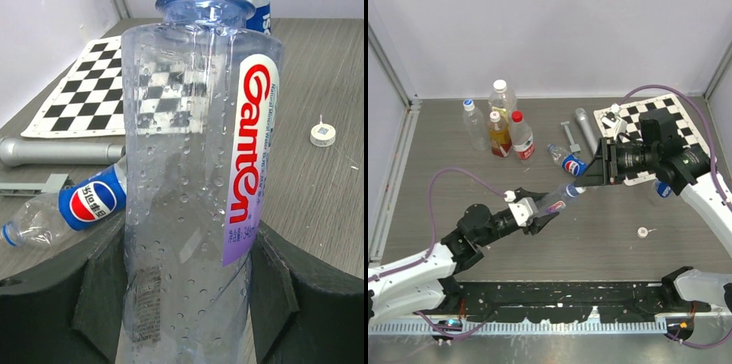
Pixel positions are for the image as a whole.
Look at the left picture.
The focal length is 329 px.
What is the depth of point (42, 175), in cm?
49.7
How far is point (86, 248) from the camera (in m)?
0.10
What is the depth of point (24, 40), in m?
0.65
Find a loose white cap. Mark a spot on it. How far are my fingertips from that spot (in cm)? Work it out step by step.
Where the fingertips would meet: pixel (184, 223), depth ≈ 14.9 cm
Loose white cap: pixel (323, 135), depth ≈ 40.7 cm
Ahead = object depth - fingertip depth = 40.7 - 14.9 = 25.8 cm
Right of the fingertips ≈ 16.7 cm
Down from the fingertips ≈ -7.7 cm
Distance = √(ahead² + right² + down²) = √(25.8² + 16.7² + (-7.7)²) = 31.7 cm
